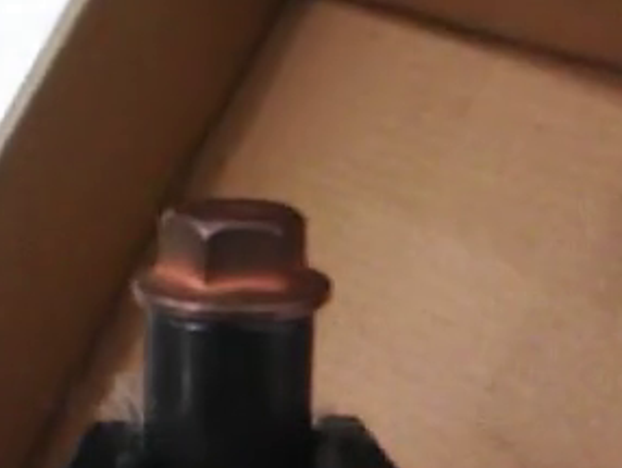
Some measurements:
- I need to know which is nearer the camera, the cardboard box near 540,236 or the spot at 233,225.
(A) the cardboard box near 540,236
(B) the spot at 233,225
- (B) the spot at 233,225
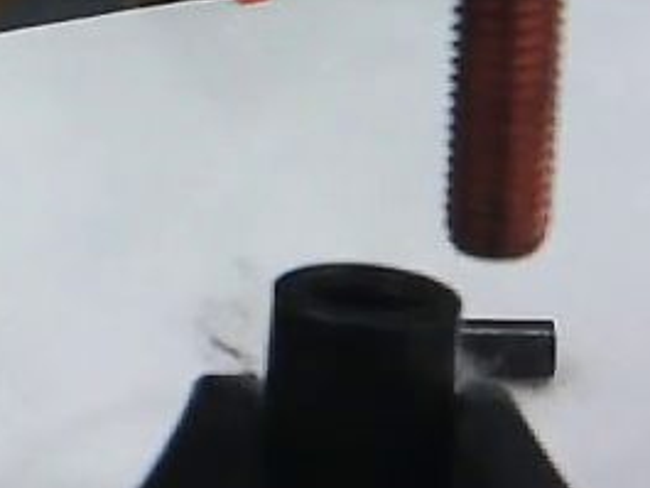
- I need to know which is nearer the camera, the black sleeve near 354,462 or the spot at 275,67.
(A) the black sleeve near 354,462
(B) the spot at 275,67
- (A) the black sleeve near 354,462
